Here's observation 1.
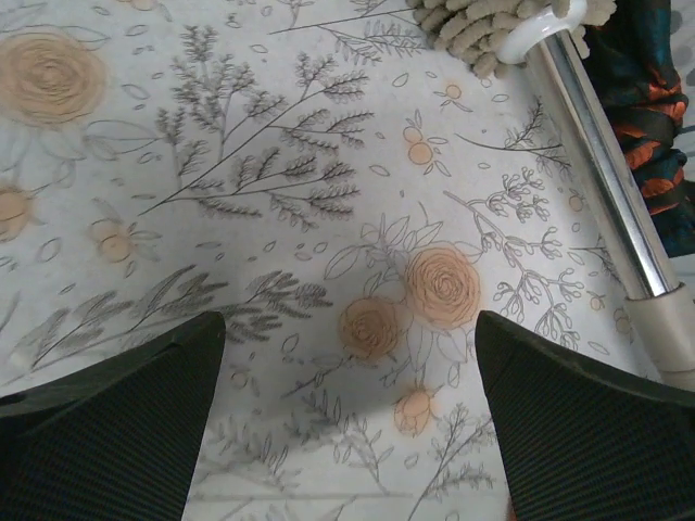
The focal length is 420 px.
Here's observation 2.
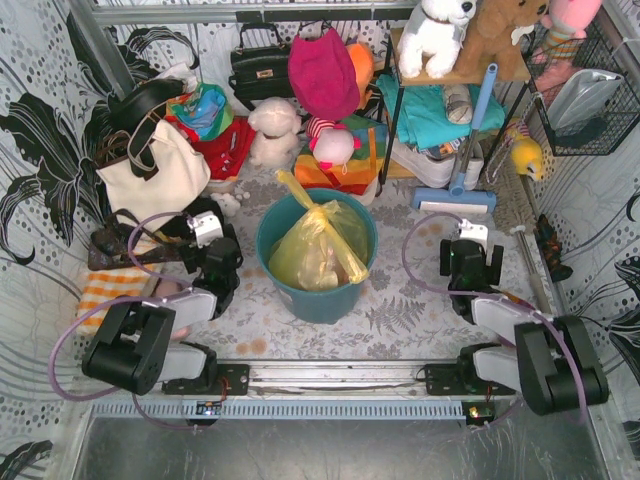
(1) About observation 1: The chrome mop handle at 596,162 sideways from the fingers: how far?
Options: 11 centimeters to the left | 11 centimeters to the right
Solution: 11 centimeters to the right
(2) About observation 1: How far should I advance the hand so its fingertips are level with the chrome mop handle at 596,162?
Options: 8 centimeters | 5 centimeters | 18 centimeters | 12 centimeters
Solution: 8 centimeters
